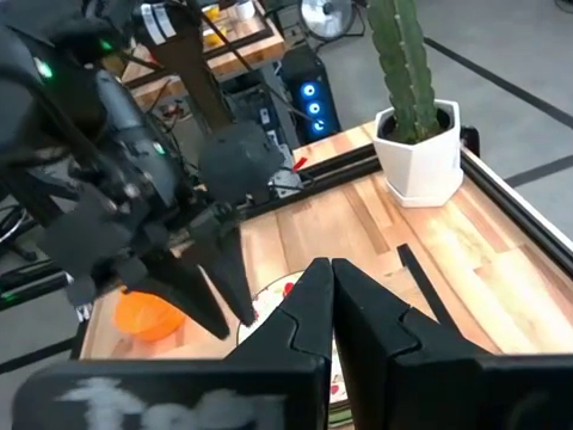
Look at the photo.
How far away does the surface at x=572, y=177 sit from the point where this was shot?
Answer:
5.6 feet.
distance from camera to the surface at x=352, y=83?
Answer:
10.1 feet.
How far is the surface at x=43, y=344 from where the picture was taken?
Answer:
6.6 feet.
